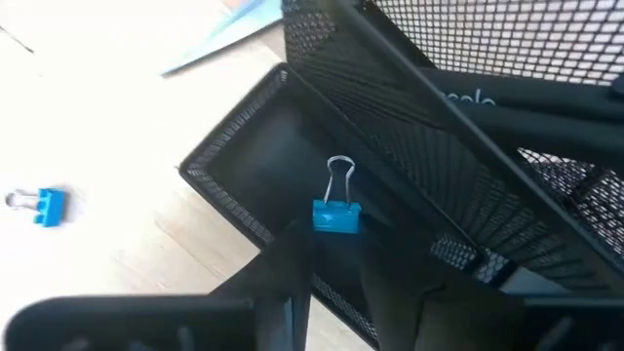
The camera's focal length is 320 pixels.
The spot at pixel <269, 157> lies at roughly 139mm from the camera.
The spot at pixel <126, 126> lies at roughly 147mm from the camera.
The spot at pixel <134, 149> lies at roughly 147mm from the camera.
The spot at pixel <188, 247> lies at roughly 151mm from the camera.
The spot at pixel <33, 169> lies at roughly 145mm from the camera.
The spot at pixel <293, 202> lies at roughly 141mm from the camera.
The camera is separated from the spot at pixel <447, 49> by 156mm.
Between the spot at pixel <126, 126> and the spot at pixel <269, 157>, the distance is 70mm.
